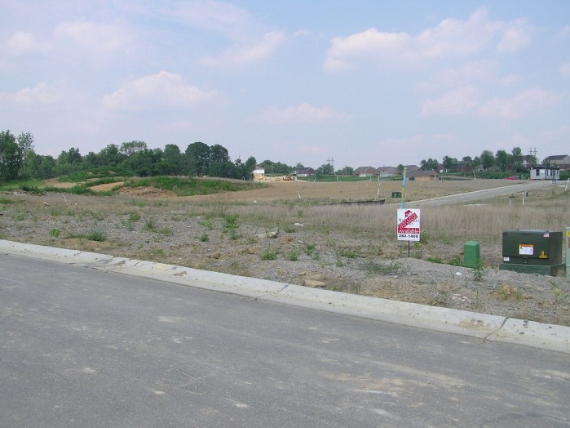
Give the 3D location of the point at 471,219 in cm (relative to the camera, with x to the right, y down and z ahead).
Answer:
(780, 22, 2292)

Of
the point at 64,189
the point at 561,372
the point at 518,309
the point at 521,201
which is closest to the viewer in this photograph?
the point at 561,372

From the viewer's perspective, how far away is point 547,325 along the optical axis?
25.0ft

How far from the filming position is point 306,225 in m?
22.3

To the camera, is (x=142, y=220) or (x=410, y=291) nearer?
(x=410, y=291)

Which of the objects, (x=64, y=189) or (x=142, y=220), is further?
(x=64, y=189)

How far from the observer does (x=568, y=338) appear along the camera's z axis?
7204mm

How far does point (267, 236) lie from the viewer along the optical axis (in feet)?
56.3

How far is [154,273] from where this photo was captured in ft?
39.7

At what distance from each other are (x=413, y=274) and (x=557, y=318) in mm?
3338

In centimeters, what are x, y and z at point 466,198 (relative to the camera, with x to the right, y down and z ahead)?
(1763, -155, 5346)

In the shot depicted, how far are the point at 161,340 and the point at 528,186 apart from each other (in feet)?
262

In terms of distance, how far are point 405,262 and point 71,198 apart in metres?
42.3

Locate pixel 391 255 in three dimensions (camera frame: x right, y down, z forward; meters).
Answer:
(2.76, 1.07, 14.27)

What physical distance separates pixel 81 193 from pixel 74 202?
12.1 metres

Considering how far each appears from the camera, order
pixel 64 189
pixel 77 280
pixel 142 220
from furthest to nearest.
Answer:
pixel 64 189, pixel 142 220, pixel 77 280

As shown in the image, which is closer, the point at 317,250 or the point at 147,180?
the point at 317,250

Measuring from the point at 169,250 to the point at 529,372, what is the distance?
1085cm

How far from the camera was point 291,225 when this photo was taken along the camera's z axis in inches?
859

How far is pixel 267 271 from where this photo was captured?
11844 mm

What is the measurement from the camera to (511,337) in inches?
292

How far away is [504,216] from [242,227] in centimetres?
1119

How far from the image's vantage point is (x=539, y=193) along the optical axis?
57417 millimetres
